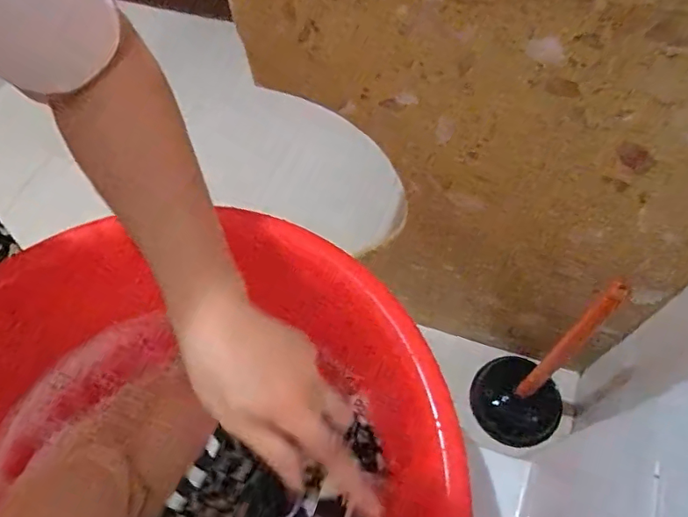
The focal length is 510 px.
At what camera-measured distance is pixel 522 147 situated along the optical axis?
1.749 feet

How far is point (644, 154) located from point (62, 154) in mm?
606

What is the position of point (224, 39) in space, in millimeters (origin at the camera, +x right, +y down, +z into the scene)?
(-125, -228, 528)

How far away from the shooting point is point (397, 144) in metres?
0.595

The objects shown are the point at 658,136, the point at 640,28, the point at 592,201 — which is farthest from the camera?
the point at 592,201

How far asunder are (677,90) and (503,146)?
6.63 inches

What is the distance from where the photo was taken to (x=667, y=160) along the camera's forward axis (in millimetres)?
480

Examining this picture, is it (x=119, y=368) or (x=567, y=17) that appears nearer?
(x=567, y=17)

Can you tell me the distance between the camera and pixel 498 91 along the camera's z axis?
0.483 meters

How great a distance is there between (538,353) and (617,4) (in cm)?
70.7

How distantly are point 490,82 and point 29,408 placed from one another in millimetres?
583

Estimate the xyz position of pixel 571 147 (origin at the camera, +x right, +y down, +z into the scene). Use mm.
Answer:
(230, -113, 507)

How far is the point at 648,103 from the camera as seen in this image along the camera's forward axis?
43.1 centimetres

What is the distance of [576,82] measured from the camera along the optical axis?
0.440m

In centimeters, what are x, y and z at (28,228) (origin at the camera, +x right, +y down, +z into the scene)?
(-37.2, -3.6, 61.1)

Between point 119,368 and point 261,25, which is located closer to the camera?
point 261,25

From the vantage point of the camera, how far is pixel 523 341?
0.919 meters

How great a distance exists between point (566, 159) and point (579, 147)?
22 millimetres

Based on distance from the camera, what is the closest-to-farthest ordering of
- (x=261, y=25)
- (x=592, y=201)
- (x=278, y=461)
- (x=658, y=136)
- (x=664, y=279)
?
(x=278, y=461), (x=658, y=136), (x=261, y=25), (x=592, y=201), (x=664, y=279)

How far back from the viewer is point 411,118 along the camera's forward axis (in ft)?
1.820

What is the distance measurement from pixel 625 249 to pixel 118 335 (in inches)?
23.88

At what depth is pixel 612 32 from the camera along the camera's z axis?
378 mm

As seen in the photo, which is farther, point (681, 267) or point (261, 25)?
point (681, 267)
